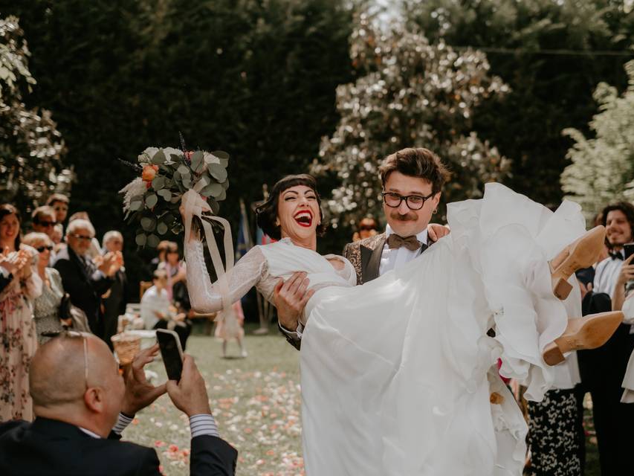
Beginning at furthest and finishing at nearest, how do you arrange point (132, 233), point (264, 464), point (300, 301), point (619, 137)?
1. point (132, 233)
2. point (619, 137)
3. point (264, 464)
4. point (300, 301)

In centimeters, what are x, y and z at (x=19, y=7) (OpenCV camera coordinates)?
(-499, -387, 1285)

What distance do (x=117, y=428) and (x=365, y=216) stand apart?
12.4 m

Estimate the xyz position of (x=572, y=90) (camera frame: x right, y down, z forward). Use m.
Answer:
(6.32, -3.65, 18.84)

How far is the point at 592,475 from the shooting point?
6.43 m

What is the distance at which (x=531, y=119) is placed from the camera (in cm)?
1853

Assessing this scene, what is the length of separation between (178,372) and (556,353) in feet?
4.72

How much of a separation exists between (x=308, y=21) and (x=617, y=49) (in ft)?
25.1

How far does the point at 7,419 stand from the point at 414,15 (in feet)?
48.8

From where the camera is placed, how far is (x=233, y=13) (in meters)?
18.5

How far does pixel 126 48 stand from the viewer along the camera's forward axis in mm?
17743

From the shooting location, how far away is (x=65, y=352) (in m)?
2.36

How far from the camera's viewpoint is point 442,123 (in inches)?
600

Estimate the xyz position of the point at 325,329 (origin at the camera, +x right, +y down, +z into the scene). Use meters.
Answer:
(0.04, 0.40, 3.34)

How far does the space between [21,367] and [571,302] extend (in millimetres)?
5045

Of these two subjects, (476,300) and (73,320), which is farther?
(73,320)

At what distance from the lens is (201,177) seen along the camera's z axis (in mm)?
3839

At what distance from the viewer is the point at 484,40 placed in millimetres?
18588

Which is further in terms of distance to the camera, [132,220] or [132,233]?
[132,233]

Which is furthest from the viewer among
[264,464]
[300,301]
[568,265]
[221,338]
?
[221,338]

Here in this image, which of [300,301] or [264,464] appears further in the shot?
[264,464]

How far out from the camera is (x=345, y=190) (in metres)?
15.4

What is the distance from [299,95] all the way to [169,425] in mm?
12465
